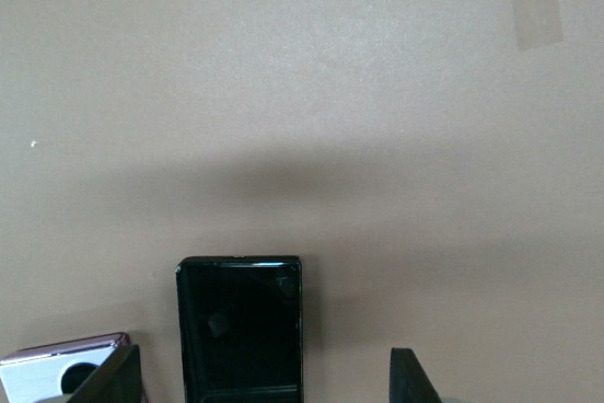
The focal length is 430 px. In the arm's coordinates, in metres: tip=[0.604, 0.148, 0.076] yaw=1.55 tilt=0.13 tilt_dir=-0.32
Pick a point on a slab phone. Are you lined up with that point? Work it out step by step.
Slab phone: at (241, 349)
Going straight down, the gripper lands at: (279, 280)
Error right in the image ≈ -0.024 m
Error up in the image ≈ -0.042 m
Image right, in the arm's axes = (cos(yaw), sin(yaw)) = (cos(1.55), sin(1.55)) = (0.021, 1.000)
Image up, in the arm's axes = (-sin(yaw), cos(yaw)) = (-1.000, 0.021)
Move = error right × image right + error up × image up = -0.024 × (0.021, 1.000) + (-0.042) × (-1.000, 0.021) = (0.041, -0.025) m
New position = tip + move = (0.604, 0.148) + (0.041, -0.025) = (0.645, 0.123) m
Distance to move = √(0.041² + (-0.025)²) = 0.048 m
Lined up (within 0.02 m)? 0.048 ≥ 0.02, so no
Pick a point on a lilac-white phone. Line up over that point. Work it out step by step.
Lilac-white phone: at (64, 376)
Going straight down, the gripper lands at: (279, 280)
Error right in the image ≈ -0.127 m
Error up in the image ≈ -0.055 m
Image right, in the arm's axes = (cos(yaw), sin(yaw)) = (cos(1.55), sin(1.55)) = (0.021, 1.000)
Image up, in the arm's axes = (-sin(yaw), cos(yaw)) = (-1.000, 0.021)
Move = error right × image right + error up × image up = -0.127 × (0.021, 1.000) + (-0.055) × (-1.000, 0.021) = (0.052, -0.128) m
New position = tip + move = (0.604, 0.148) + (0.052, -0.128) = (0.656, 0.020) m
Distance to move = √(0.052² + (-0.128)²) = 0.138 m
Lined up to begin with (within 0.02 m)? 0.138 ≥ 0.02, so no
